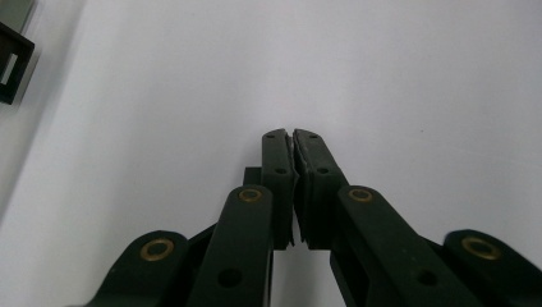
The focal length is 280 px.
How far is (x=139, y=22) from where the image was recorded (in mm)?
121

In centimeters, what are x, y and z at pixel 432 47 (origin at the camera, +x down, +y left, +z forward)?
(-4.7, -7.3, 12.2)

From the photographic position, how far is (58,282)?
0.099 meters

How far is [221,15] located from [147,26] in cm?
3.3

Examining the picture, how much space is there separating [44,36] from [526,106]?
209 mm

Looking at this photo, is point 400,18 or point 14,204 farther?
point 400,18

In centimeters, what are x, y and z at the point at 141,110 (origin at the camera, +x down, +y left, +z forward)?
(-1.7, 5.3, 11.3)

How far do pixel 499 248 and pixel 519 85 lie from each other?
10.1 cm

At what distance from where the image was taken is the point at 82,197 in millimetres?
105

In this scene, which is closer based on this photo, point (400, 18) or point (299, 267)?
point (299, 267)

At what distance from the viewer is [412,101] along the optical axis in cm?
11.7

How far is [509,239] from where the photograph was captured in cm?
10.7

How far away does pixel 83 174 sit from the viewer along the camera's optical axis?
0.351 ft

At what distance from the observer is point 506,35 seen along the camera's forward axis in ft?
0.409

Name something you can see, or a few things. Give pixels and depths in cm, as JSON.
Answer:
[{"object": "sheet", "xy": [384, 83], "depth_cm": 11.8}]

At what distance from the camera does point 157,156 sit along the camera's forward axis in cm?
10.9

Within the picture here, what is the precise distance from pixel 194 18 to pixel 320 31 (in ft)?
0.183
